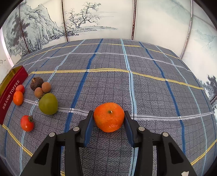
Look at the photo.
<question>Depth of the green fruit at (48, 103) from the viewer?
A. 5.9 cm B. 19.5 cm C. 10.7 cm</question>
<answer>C</answer>
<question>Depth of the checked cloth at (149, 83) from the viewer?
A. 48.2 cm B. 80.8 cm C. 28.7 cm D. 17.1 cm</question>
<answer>D</answer>
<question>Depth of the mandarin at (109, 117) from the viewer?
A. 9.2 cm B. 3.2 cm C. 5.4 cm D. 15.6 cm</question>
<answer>A</answer>
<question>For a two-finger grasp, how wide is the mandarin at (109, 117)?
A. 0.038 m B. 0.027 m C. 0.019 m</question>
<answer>A</answer>
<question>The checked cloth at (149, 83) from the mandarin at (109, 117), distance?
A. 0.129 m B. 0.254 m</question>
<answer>A</answer>
